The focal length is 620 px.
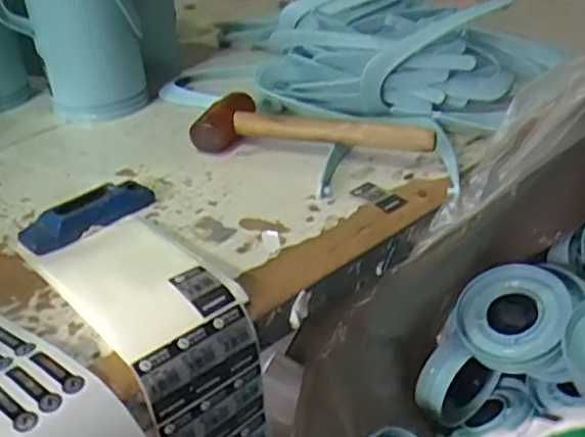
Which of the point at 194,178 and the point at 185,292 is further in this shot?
the point at 194,178

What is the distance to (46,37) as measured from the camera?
2.708 ft

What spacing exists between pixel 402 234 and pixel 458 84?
0.275 m

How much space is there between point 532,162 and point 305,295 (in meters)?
0.274

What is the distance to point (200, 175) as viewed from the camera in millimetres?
721

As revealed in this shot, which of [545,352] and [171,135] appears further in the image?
[171,135]

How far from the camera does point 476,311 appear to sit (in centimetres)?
78.8

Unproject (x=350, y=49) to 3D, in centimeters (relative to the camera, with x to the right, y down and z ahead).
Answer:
(7.8, -22.9, 83.3)

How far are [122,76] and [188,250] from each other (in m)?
0.410

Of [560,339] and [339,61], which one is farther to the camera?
[339,61]

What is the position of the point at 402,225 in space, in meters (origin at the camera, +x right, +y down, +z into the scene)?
(0.112, 0.007, 0.630)

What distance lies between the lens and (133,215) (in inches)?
25.02

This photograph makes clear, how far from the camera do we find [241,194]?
67.5 centimetres

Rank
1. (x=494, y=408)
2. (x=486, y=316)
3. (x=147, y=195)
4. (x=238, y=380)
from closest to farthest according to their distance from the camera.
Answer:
(x=238, y=380), (x=147, y=195), (x=486, y=316), (x=494, y=408)

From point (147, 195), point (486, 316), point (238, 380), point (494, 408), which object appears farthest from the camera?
point (494, 408)

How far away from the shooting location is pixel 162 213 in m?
0.644

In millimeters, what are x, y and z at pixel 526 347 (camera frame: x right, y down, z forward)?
(279, 154, 735)

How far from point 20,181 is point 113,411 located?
39.5cm

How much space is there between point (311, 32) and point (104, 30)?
28.5cm

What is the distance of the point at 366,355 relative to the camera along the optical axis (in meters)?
0.723

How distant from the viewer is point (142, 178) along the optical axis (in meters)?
0.715

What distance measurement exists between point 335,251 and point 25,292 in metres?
0.280

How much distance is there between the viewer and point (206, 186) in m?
0.695
